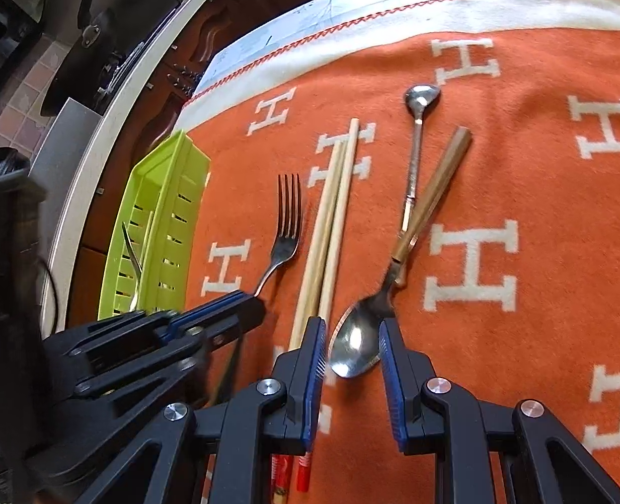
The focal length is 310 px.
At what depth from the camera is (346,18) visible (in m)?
0.268

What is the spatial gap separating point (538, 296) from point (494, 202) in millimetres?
52

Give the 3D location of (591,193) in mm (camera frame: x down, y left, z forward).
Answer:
(-30, -137, 103)

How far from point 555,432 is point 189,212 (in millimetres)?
293

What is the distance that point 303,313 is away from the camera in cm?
17.4

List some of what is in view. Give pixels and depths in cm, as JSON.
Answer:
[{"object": "wooden-handled spoon", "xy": [356, 345], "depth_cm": 14.7}]

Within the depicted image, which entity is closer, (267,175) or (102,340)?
(102,340)

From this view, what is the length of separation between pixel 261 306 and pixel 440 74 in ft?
0.632

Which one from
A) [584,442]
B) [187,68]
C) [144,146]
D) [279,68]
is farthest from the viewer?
[187,68]

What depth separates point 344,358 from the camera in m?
0.148

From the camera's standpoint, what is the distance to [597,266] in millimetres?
95

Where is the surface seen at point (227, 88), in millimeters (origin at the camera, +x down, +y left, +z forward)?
(-206, 111, 345)

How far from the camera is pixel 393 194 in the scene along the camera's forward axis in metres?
0.169

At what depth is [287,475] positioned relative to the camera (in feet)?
0.489

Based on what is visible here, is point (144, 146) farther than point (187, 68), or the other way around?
point (187, 68)

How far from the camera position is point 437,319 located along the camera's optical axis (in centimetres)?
13.5

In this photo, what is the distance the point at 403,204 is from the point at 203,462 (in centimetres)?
14.9

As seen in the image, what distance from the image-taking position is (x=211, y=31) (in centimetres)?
63.5
